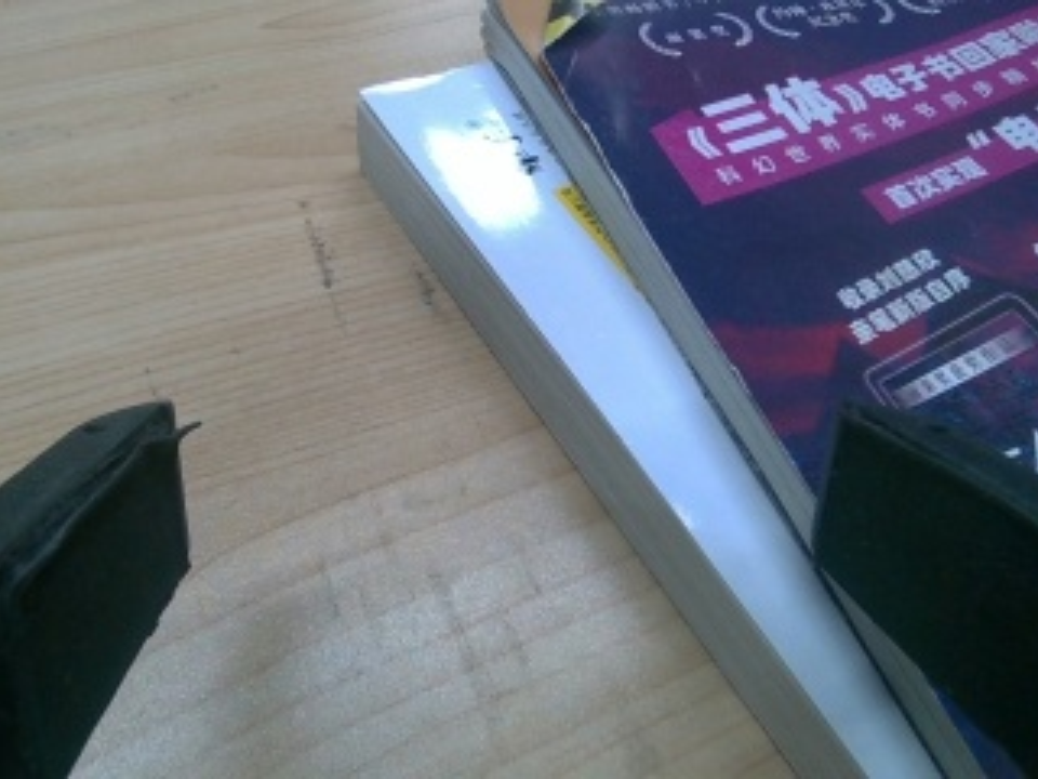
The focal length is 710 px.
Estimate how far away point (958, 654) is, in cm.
7.3
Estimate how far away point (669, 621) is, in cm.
12.4
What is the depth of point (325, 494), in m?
0.14
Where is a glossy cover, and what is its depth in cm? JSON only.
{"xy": [854, 144], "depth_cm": 15.3}
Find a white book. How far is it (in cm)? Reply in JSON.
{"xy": [458, 160], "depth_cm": 15.8}
